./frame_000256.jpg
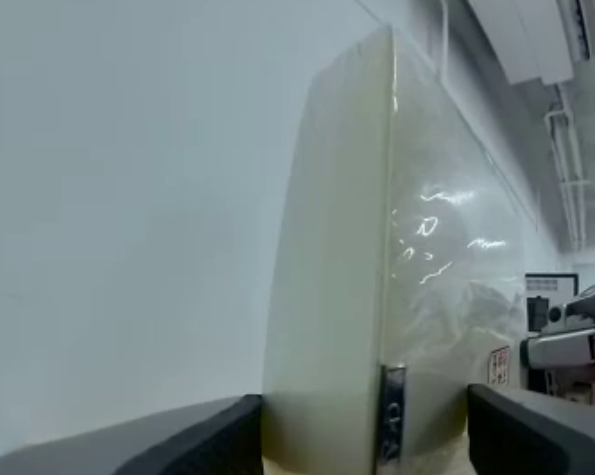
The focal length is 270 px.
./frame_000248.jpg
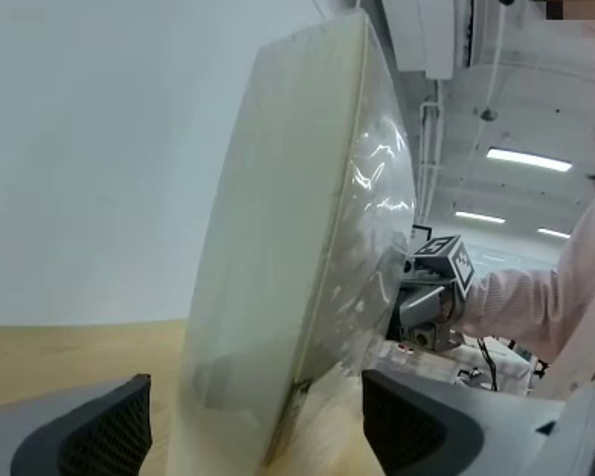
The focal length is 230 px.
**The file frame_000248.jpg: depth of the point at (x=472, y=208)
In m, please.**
4.888 m

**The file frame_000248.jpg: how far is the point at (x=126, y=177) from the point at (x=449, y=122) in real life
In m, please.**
4.513 m

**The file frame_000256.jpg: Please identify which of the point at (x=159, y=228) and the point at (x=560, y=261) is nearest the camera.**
The point at (x=159, y=228)

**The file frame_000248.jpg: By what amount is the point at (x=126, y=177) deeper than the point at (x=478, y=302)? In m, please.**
0.095 m

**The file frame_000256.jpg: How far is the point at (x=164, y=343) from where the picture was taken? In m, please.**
0.472 m

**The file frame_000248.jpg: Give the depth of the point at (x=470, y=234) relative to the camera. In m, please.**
5.203 m

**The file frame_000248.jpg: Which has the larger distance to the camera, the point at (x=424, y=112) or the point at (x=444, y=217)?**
The point at (x=444, y=217)

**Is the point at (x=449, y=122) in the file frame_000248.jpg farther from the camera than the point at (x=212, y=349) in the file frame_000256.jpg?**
Yep

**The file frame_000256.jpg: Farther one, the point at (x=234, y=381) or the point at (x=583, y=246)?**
The point at (x=583, y=246)

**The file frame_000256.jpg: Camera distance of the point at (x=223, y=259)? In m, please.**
0.557 m

